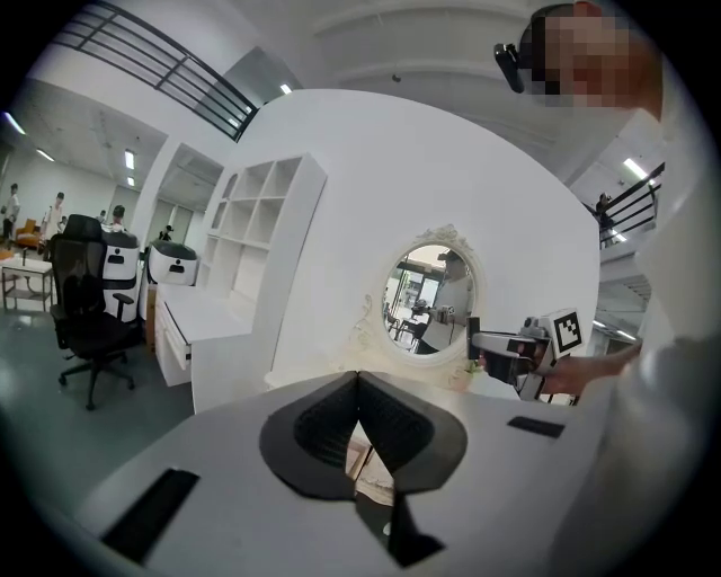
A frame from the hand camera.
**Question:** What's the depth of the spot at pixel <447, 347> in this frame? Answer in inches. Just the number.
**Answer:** 29.6

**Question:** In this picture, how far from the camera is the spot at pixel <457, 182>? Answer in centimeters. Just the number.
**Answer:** 76.4

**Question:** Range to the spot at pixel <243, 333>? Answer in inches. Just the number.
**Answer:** 33.8

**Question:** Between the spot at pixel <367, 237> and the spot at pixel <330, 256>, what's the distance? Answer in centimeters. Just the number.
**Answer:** 25.5

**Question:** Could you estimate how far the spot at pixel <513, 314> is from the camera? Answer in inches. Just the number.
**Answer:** 24.9

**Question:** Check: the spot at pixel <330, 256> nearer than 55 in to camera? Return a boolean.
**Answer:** true

